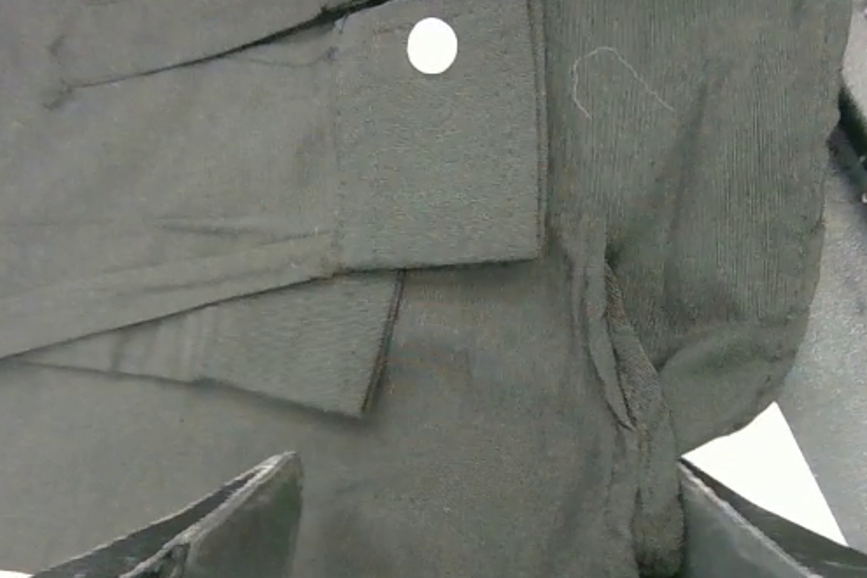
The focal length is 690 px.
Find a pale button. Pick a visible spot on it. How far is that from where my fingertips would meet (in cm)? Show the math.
Where the fingertips would meet: at (473, 470), depth ≈ 14.9 cm
Pale button: at (433, 44), depth ≈ 16.2 cm
Forward = object depth − fingertip depth = 16.2 − 14.9 = 1.3 cm
Right of the fingertips ≈ -1.0 cm
Down from the fingertips ≈ -9.9 cm
Distance = √(forward² + right² + down²) = √(1.3² + (-1.0)² + (-9.9)²) = 10.0 cm
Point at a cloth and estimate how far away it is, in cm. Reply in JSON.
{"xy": [554, 237], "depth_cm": 15.8}
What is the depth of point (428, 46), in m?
0.162
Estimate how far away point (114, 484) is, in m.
0.204
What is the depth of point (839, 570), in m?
0.084
